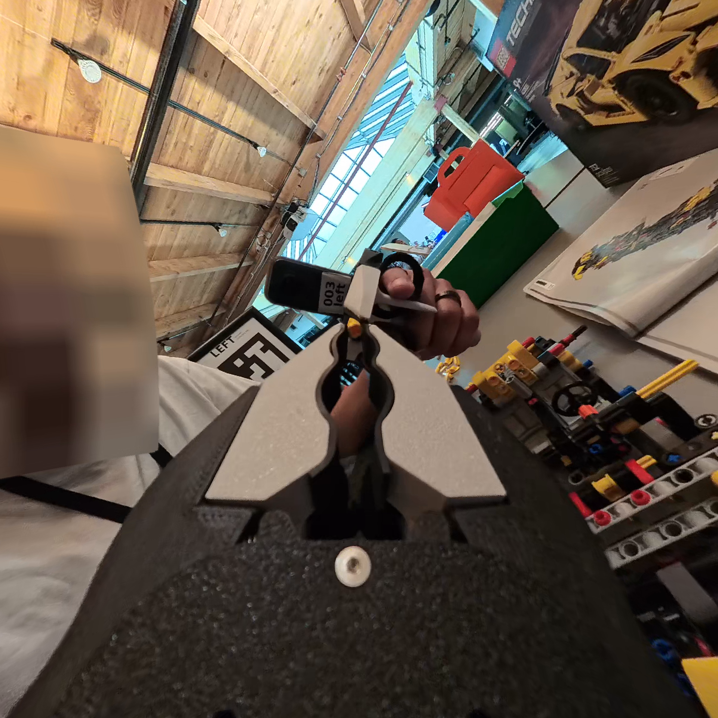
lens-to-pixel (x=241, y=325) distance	83.9 cm
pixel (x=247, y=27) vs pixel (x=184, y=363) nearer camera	pixel (x=184, y=363)
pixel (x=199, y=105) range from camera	302.0 cm
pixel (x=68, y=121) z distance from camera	223.5 cm
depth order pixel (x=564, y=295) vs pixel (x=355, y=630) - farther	pixel (x=564, y=295)
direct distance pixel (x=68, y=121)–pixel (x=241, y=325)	284.3 cm
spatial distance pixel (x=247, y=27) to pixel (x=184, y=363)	404.0 cm
